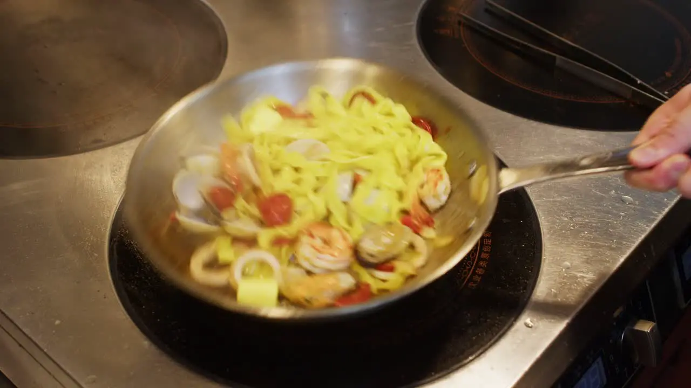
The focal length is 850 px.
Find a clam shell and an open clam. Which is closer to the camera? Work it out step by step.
Clam shell: at (309, 149), depth ≈ 68.3 cm
Open clam: at (383, 243), depth ≈ 60.2 cm
Compare the depths: 60.2 < 68.3
Closer: open clam
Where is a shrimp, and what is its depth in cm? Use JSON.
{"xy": [319, 289], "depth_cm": 57.4}
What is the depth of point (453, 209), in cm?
63.6
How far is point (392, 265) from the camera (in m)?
0.595
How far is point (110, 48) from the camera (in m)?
0.824
